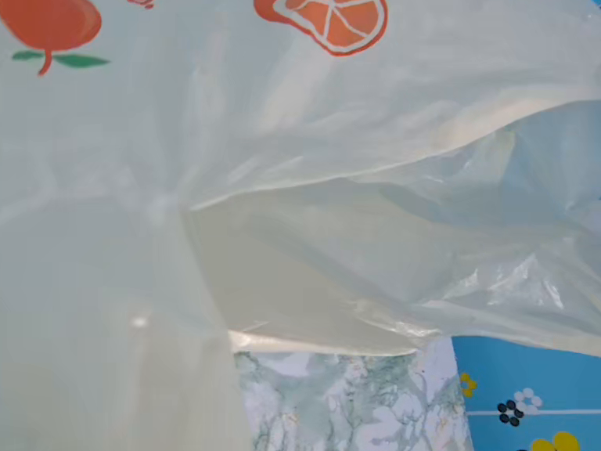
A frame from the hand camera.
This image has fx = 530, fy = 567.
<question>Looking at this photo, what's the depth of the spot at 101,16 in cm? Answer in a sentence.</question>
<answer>Seen from the camera, the spot at 101,16 lies at a depth of 18.4 centimeters.</answer>
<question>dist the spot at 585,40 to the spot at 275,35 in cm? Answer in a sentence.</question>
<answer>The 3D distance between the spot at 585,40 and the spot at 275,35 comes to 12.6 centimeters.</answer>
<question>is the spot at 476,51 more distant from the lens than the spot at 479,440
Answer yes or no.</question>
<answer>No</answer>
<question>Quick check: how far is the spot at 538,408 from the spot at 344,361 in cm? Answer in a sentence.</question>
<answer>The spot at 538,408 and the spot at 344,361 sit about 31.2 centimeters from each other.</answer>
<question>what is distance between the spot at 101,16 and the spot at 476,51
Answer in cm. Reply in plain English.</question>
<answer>Straight-line distance, the spot at 101,16 to the spot at 476,51: 14.1 centimeters.</answer>
